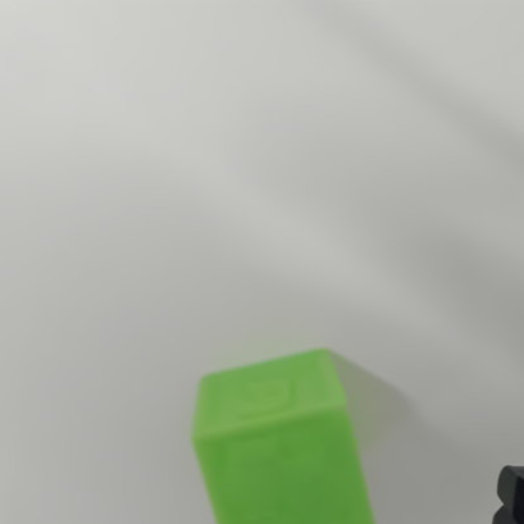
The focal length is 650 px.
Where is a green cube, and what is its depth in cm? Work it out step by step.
Position in the image: (274, 442)
Edges: (203, 475), (354, 441)
Apparent span = sqrt((354 - 203)^2 + (475 - 441)^2) = 155 px
Physical span ≈ 4.9 cm
Distance from the camera = focal length * physical span / apparent span = 650 * 4.9 / 155 = 20.5 cm
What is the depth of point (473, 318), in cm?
25.4
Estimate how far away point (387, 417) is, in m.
0.265
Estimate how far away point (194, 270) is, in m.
0.249
